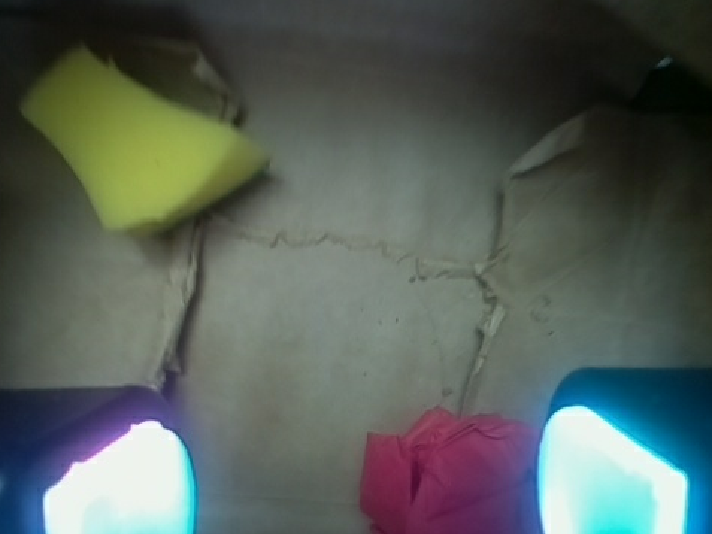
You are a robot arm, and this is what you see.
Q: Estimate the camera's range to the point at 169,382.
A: About 163 mm.
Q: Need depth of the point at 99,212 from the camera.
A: About 130 mm.
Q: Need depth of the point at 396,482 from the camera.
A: About 140 mm.
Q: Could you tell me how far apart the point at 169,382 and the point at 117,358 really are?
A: About 19 mm.
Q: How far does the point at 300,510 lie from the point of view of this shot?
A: About 163 mm.
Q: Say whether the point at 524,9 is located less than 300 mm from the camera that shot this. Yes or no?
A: Yes.
